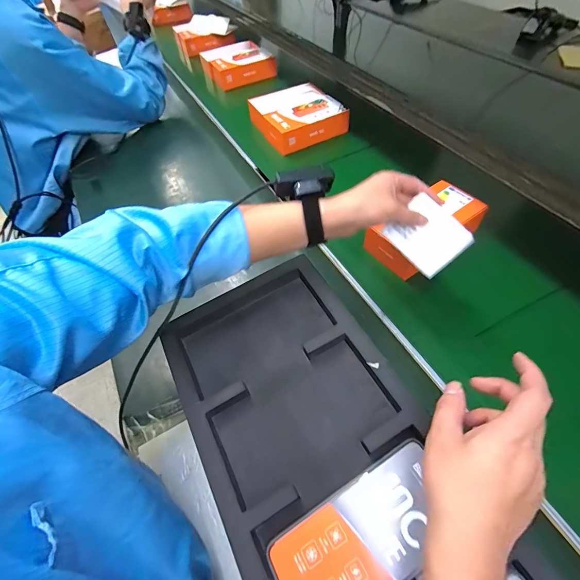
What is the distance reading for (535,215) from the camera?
111.9 centimetres

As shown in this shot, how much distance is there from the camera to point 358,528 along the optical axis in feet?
0.93

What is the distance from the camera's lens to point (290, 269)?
444 mm

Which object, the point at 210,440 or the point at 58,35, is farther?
the point at 58,35

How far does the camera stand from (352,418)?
13.58 inches

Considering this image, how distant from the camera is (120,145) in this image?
868mm

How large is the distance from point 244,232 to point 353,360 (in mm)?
198

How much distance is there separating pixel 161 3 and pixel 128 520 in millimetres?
1899

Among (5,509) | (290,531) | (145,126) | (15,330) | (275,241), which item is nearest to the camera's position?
(5,509)

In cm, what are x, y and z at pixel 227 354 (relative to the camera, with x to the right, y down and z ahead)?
(-8.0, 8.2, 41.1)

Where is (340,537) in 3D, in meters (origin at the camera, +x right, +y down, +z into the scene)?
(0.044, 0.217, 0.281)

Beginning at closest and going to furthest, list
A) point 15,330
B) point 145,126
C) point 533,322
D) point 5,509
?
point 5,509 → point 15,330 → point 533,322 → point 145,126

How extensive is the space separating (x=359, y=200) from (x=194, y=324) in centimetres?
26.3

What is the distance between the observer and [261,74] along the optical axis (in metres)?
1.03

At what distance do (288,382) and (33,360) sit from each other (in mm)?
241

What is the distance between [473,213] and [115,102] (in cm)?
84.1

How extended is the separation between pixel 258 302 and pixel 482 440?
0.30 meters

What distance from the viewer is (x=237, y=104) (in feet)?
3.83

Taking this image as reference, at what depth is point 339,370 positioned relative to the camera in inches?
14.89

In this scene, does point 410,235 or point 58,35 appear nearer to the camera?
point 410,235

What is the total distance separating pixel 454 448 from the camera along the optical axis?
0.23 meters

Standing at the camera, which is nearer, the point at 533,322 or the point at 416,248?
the point at 416,248

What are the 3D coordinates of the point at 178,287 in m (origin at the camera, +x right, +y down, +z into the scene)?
(-0.126, -0.003, 0.364)
